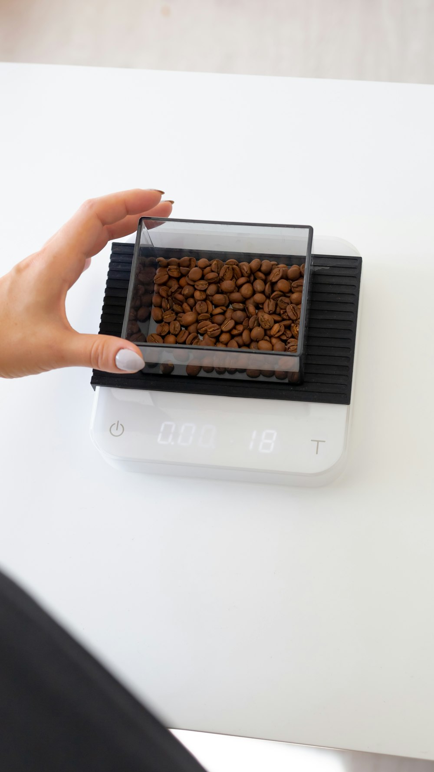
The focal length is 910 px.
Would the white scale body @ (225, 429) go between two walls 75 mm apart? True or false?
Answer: false
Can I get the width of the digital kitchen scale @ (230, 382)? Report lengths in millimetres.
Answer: 177
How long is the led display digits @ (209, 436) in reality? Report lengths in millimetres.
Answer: 65
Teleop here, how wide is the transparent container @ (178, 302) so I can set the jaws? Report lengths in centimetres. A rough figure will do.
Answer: 10
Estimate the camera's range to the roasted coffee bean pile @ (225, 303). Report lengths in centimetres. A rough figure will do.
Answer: 52
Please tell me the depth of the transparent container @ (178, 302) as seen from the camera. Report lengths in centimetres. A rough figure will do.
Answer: 52
